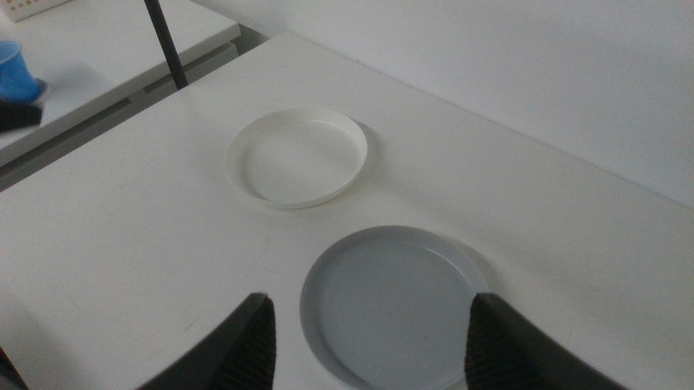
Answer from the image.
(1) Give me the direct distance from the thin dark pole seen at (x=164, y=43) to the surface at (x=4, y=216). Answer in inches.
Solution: 12.6 in
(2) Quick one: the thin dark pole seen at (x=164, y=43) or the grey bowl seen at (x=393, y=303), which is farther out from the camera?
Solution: the thin dark pole
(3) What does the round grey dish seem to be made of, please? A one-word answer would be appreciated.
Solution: Plastic
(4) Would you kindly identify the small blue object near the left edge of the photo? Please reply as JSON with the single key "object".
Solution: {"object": "cup"}
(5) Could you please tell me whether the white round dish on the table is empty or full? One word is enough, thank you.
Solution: Empty
